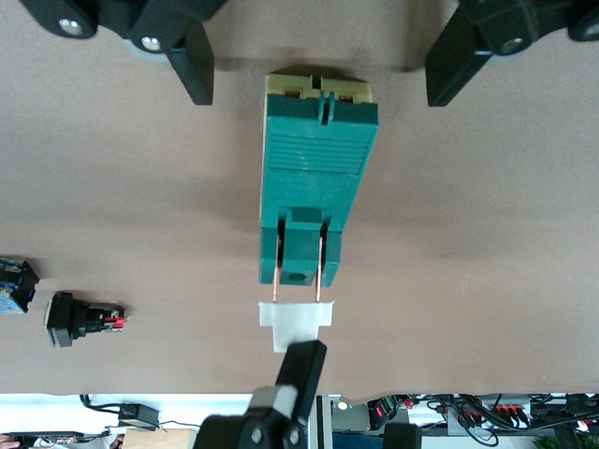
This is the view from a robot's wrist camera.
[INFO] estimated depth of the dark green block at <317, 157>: 14.8 centimetres
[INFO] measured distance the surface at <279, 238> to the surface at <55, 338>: 26.0 centimetres
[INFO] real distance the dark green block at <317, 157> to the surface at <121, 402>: 86.6 centimetres
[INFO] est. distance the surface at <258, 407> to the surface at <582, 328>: 40.6 centimetres
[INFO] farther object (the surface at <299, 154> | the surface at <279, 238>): The surface at <279, 238>
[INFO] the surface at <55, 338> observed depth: 31.9 centimetres
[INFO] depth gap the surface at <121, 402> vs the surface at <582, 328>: 39.3 centimetres
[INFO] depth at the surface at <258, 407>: 16.8 centimetres
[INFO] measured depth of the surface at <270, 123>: 13.5 centimetres
